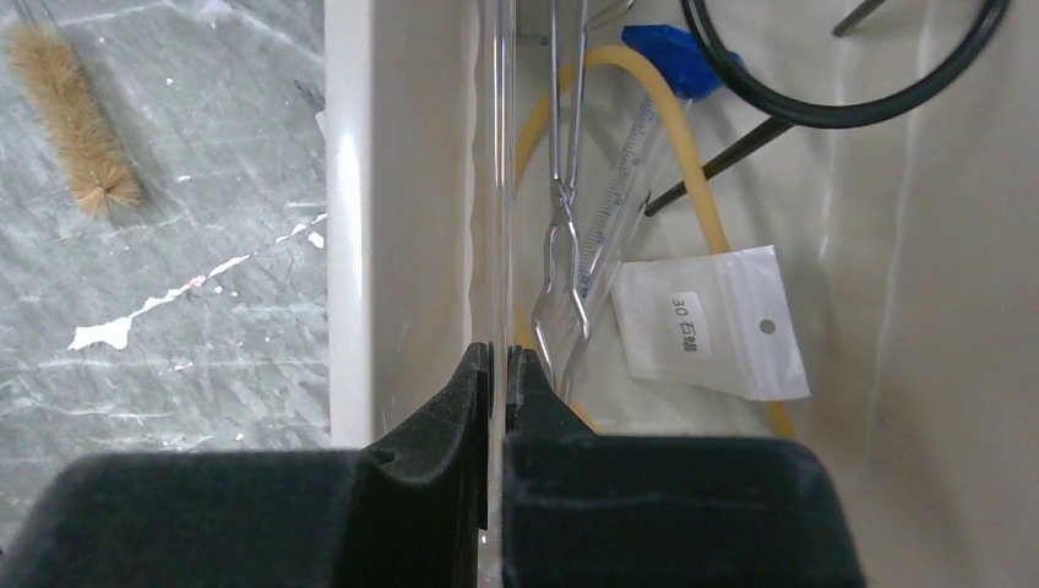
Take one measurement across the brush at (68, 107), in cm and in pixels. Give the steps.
Physical size ≈ 2.6 cm
Opposite edges: (42, 120), (94, 95)
Size in the image = √((94 − 42)² + (120 − 95)²) = 58 px
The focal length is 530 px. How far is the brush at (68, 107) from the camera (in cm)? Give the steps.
Distance from the camera = focal length × physical size / size in the image = 530 × 2.6 / 58 = 23.8 cm
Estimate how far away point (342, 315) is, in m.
0.12
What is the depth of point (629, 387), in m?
0.28
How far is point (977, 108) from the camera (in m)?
0.18
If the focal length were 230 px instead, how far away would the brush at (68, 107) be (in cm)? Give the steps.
Distance from the camera = focal length × physical size / size in the image = 230 × 2.6 / 58 = 10.3 cm
